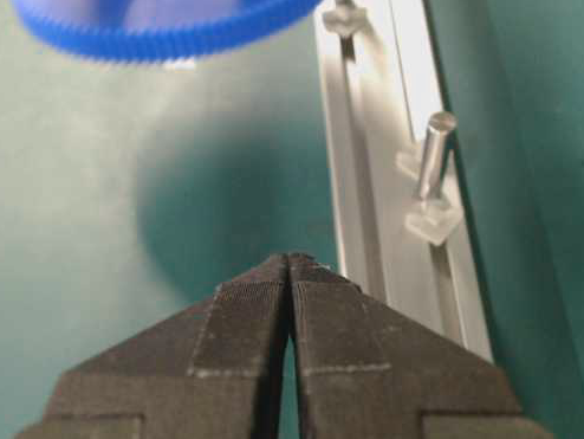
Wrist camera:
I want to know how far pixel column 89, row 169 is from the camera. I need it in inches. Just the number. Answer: 16.3
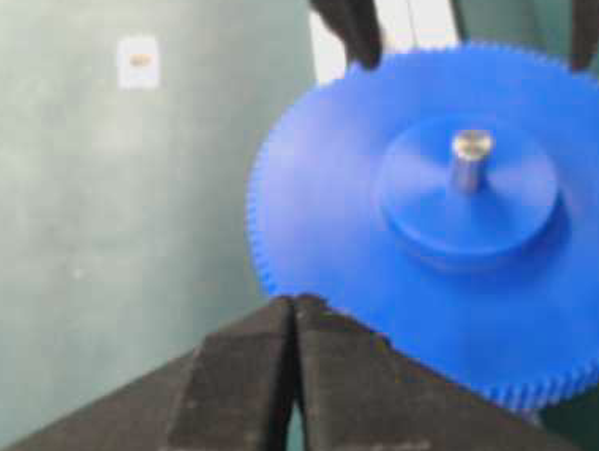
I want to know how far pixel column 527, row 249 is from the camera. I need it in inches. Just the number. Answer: 13.1
